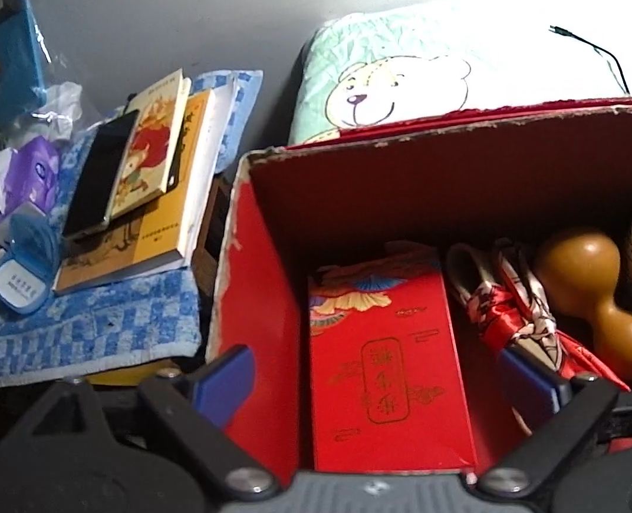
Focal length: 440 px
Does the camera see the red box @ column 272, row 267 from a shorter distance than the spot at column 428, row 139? No
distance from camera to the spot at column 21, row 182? 0.512 m
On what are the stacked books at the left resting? The stacked books are resting on a blue and white checked cloth.
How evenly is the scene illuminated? Unevenly, with a bright upper right area.
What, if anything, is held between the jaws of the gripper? Nothing; the jaws are open.
